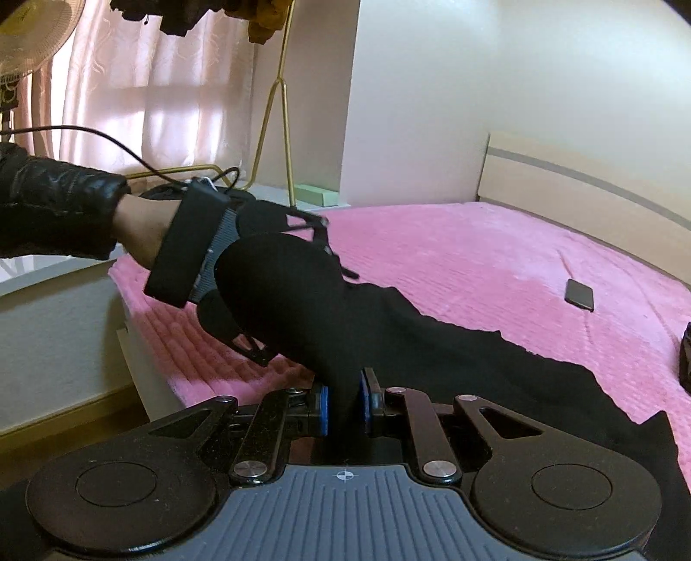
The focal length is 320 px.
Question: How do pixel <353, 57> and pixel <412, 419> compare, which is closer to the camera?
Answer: Pixel <412, 419>

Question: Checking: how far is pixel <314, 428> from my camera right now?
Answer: Roughly 3.6 in

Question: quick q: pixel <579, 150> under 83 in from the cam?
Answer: Yes

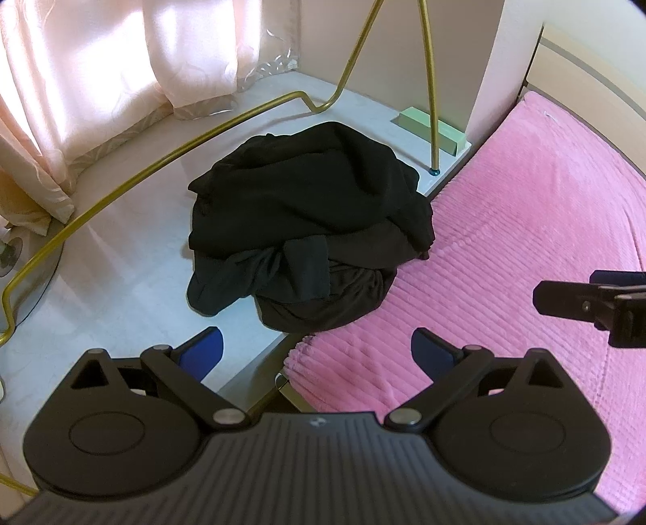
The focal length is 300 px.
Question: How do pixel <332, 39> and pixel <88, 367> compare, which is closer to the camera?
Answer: Pixel <88, 367>

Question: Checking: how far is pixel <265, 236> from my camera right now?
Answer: Roughly 17.4 in

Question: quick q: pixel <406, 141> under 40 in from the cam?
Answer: Yes

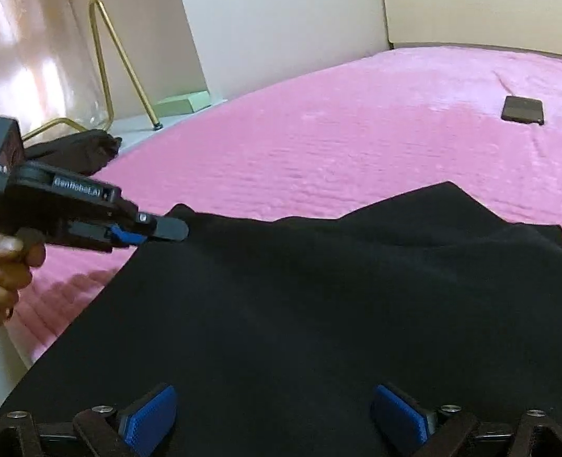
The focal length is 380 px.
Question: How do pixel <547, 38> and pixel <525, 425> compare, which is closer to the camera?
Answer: Pixel <525, 425>

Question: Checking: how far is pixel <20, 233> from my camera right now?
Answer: Roughly 8.9 in

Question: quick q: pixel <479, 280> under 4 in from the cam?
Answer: No

